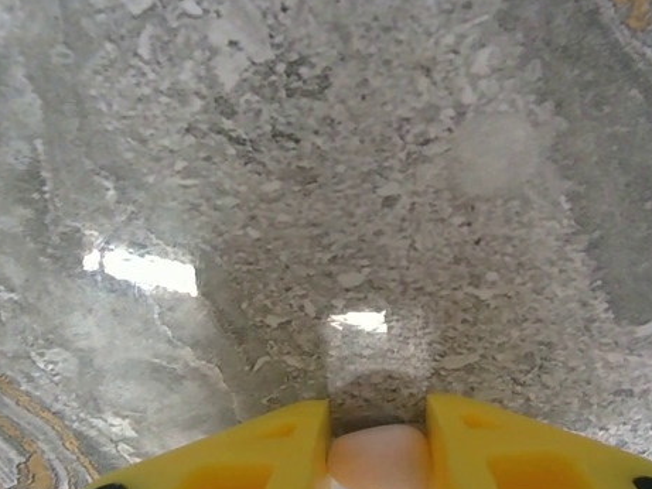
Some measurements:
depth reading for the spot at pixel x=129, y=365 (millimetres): 91
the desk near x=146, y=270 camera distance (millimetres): 82
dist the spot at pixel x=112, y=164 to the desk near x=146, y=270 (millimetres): 16
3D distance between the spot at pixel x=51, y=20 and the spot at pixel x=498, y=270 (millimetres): 66
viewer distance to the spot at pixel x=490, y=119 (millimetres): 69
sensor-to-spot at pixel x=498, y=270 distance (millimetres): 79
